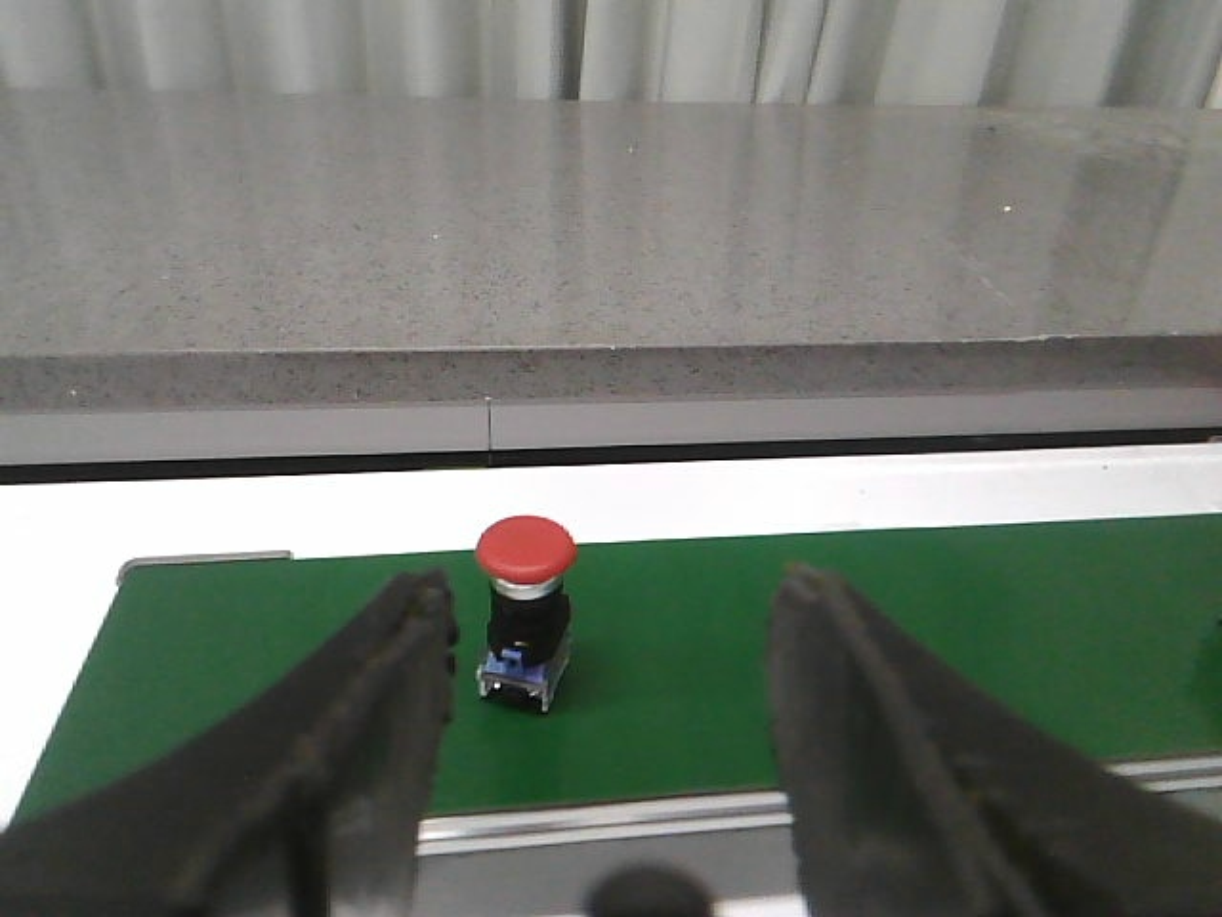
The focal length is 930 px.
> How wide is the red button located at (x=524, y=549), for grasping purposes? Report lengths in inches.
1.5 in.
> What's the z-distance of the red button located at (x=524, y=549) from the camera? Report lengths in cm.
36.4 cm.
